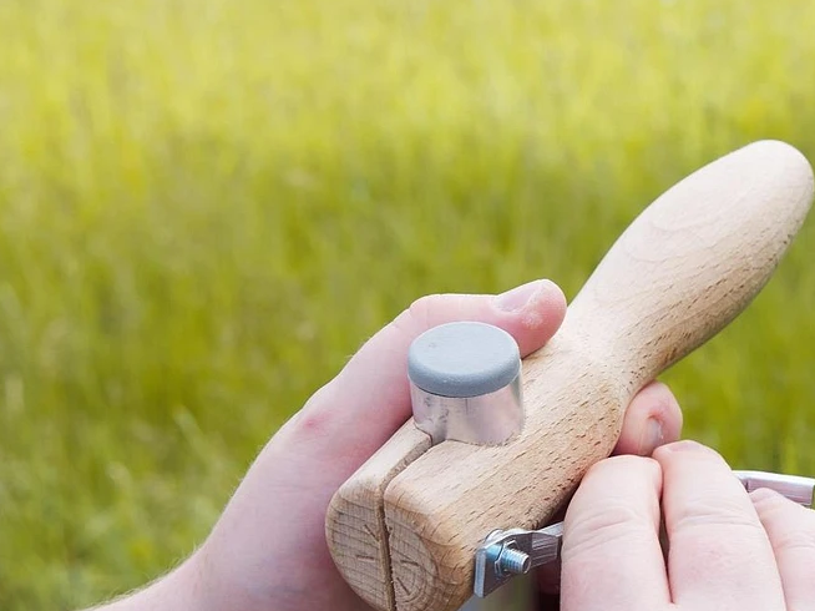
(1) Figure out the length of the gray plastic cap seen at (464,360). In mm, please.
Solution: 28mm
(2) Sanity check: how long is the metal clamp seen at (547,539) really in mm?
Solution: 87mm
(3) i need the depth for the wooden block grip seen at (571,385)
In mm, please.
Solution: 571mm
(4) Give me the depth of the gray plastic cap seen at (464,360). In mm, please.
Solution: 528mm
